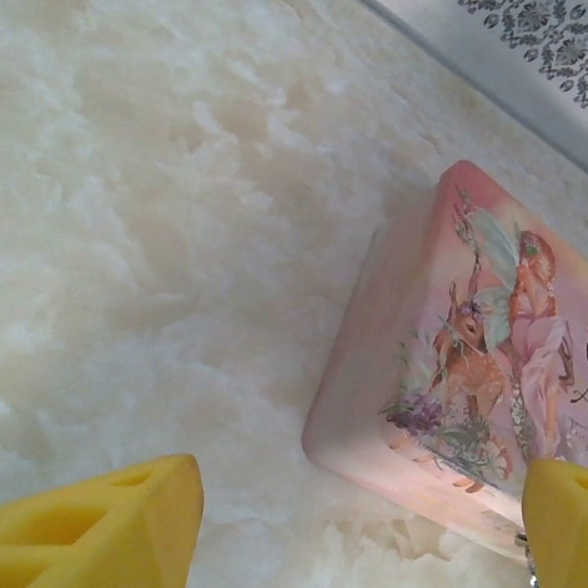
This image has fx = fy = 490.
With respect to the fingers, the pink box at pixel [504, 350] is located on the right.
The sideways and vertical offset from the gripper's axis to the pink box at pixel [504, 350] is 72 millimeters to the right and 58 millimeters down.
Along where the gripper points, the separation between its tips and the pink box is 143 millimeters.
